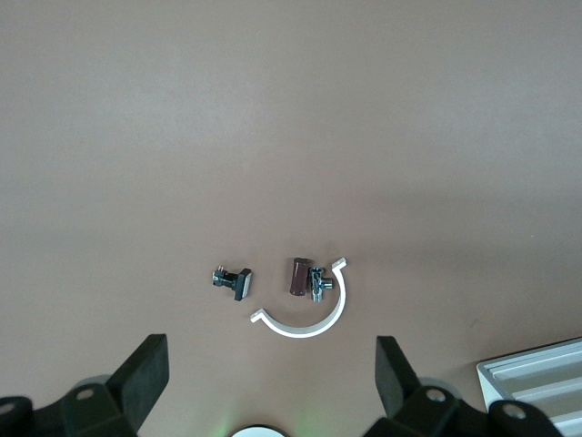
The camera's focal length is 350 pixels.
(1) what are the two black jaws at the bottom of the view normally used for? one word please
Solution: gripping
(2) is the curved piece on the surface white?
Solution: yes, it is
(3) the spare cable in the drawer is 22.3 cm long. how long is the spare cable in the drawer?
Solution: the spare cable is 22.3 cm long.
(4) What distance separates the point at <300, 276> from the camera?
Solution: 61 cm
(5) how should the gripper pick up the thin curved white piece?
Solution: gently, pinching across its thin width
